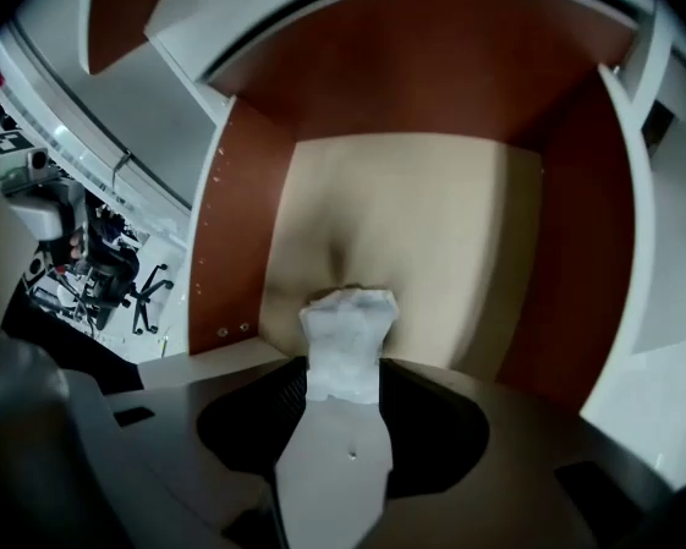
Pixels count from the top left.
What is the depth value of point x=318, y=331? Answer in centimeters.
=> 18.0
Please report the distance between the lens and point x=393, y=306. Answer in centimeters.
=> 17.8
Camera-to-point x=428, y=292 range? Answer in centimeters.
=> 18.0
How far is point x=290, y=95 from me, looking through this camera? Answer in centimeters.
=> 12.8
